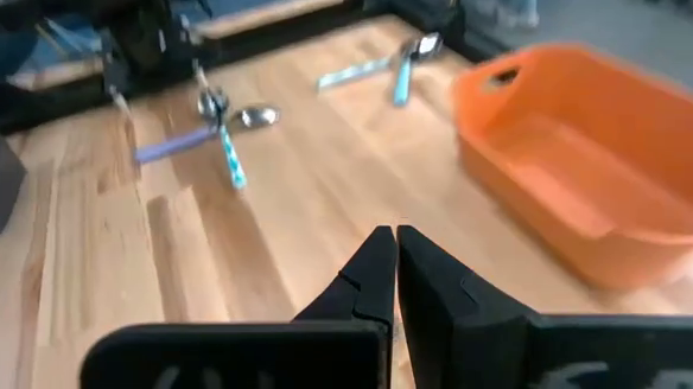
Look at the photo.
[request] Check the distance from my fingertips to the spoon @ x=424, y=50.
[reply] 0.449 meters, roughly.
